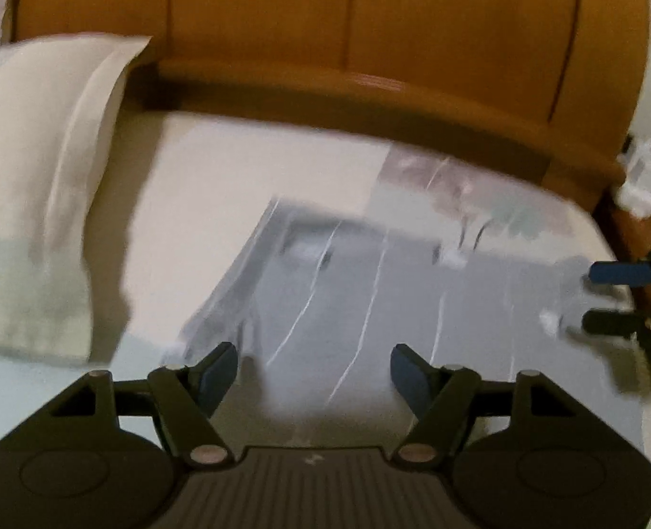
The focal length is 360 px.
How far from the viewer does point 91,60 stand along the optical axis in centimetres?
25.1

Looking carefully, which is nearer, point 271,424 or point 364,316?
point 271,424

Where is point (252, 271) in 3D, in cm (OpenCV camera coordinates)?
(-4.2, 0.4, 20.3)

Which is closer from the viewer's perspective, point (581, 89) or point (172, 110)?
point (581, 89)

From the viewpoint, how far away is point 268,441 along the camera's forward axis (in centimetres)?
14.7

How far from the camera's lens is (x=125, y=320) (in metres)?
0.20

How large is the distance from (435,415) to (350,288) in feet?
0.44

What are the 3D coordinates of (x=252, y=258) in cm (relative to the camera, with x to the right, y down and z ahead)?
(-4.3, -0.4, 20.8)

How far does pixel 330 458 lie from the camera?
6.0cm

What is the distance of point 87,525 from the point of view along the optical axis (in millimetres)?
34

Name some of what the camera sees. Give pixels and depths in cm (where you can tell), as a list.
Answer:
- grey garment (365, 288): 20.8 cm
- bedside stand (639, 235)
- pale pillow (32, 183): 16.3 cm
- wooden headboard (365, 17): 33.9 cm

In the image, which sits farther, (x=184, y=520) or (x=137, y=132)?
(x=137, y=132)

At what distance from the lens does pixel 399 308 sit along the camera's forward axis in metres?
0.20

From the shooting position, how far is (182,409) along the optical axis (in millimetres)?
74

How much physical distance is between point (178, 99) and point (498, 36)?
438 millimetres

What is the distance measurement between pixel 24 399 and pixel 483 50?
52.0 centimetres

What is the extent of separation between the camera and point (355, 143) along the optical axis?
15.69 inches

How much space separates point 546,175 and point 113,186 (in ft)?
1.65
